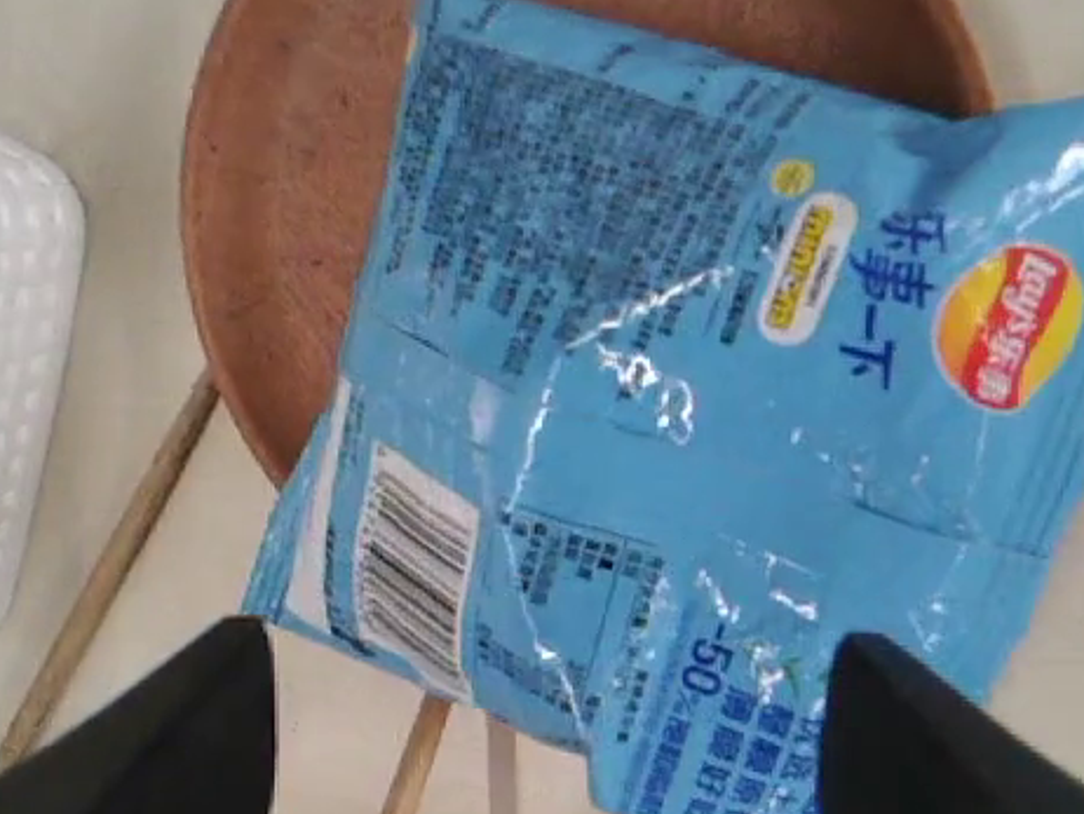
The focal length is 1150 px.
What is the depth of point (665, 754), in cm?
16.4
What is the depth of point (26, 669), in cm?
28.8
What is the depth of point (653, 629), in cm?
16.4
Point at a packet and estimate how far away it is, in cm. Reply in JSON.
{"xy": [735, 357], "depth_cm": 15.5}
